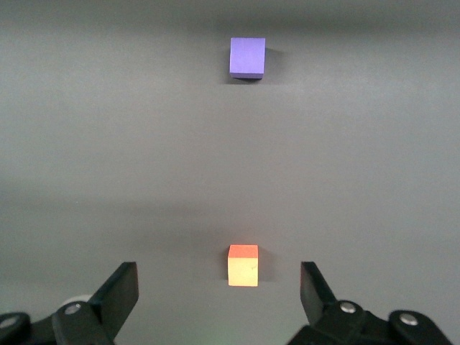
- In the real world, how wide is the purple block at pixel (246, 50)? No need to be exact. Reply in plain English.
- About 6cm across.
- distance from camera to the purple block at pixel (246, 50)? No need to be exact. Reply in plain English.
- The camera is 49cm from the purple block at pixel (246, 50).
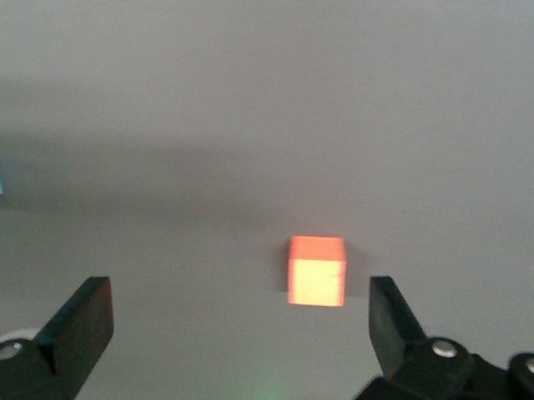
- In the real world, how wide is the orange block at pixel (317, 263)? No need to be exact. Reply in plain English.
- About 7cm across.
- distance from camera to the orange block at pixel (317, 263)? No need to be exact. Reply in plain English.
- The camera is 54cm from the orange block at pixel (317, 263).
